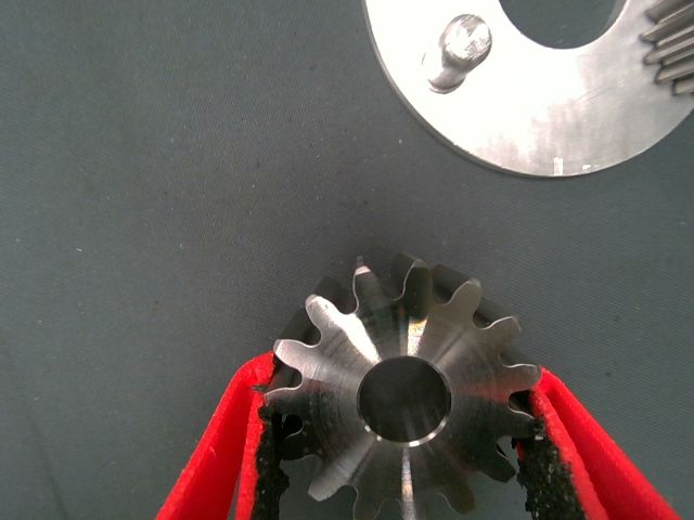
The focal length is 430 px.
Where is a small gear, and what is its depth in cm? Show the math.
Pixel: (410, 376)
Edges: (283, 448), (511, 342)
Span in pixels = √((511 - 283)² + (448 - 342)²) = 251 px
Physical span ≈ 4.5 cm
Depth = focal length · physical span / span in pixels = 430 · 4.5 / 251 = 7.7 cm
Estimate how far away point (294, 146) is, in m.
0.149
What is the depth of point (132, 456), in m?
0.158
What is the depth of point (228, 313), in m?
0.154
